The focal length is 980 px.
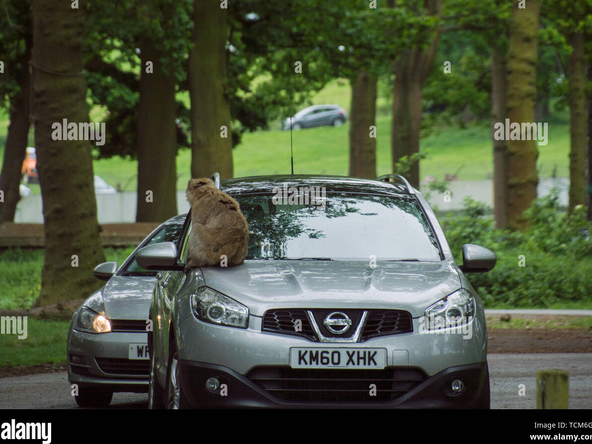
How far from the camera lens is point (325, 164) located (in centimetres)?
7055

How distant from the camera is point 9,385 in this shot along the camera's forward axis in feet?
32.0

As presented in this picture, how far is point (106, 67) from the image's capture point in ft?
100

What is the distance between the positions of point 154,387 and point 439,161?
64.0m

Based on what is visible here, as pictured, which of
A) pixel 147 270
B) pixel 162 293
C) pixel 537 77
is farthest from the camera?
pixel 537 77

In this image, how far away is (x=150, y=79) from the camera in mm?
25411

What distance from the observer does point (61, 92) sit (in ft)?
48.3

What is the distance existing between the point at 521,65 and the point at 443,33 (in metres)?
10.3

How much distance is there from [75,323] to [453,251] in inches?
407

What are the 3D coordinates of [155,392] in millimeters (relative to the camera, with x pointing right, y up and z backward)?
(-962, -1166, -6732)

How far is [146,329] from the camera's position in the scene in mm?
8001

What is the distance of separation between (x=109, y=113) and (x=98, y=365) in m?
25.2

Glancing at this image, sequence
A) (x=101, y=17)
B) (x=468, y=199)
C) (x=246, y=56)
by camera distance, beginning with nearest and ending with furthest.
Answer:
1. (x=468, y=199)
2. (x=101, y=17)
3. (x=246, y=56)

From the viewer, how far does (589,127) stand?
34245 millimetres

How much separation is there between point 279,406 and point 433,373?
2.86 ft

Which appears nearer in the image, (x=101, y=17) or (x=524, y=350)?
(x=524, y=350)

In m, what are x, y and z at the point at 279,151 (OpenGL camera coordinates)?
(-1.34, 5.68, -79.24)

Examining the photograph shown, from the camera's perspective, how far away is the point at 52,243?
15.1 m

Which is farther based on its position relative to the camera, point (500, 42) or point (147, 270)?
point (500, 42)

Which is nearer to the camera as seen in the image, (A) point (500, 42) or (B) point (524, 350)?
(B) point (524, 350)

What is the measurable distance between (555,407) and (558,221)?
15140 millimetres

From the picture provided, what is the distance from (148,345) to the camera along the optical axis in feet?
25.4
